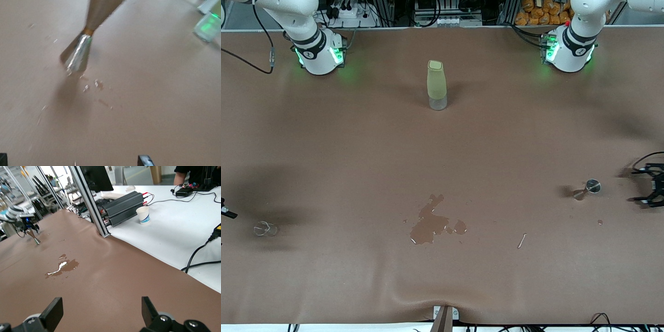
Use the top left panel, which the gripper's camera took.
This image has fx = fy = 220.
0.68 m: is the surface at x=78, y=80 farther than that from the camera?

no

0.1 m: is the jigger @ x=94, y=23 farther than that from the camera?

yes

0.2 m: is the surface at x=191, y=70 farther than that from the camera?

yes

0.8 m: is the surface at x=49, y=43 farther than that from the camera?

no

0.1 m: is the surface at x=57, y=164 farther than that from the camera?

yes

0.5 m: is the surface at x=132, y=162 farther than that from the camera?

no

